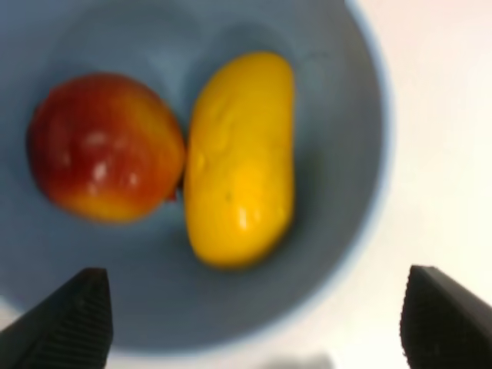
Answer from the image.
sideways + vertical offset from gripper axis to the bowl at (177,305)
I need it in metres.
left: 0.033 meters, down: 0.065 meters
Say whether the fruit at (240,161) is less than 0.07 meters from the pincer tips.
no
